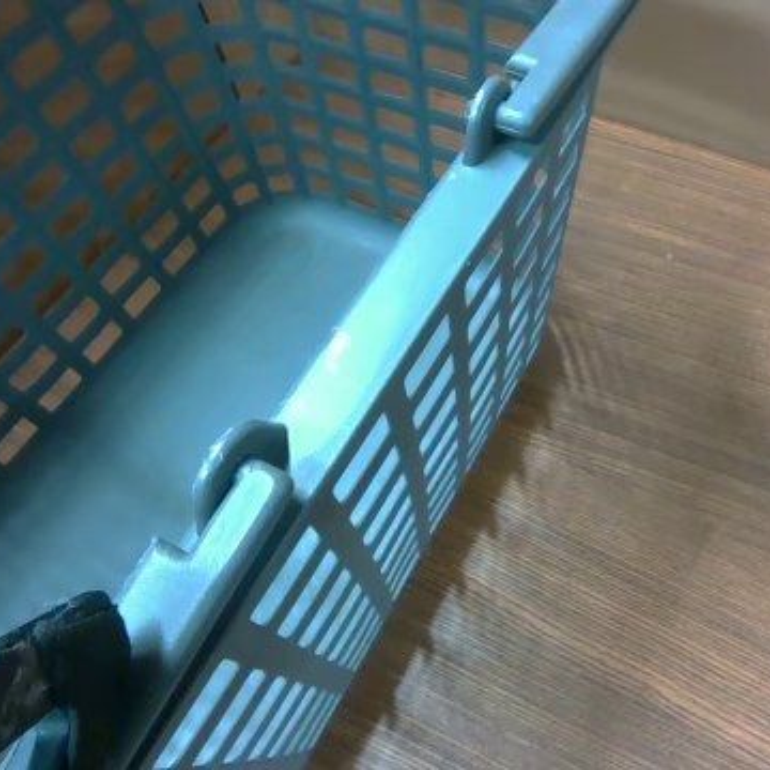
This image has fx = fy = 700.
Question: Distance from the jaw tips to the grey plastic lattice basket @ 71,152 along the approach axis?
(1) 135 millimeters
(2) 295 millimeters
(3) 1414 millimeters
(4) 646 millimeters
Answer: 2

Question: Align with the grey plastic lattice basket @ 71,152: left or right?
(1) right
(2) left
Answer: 2

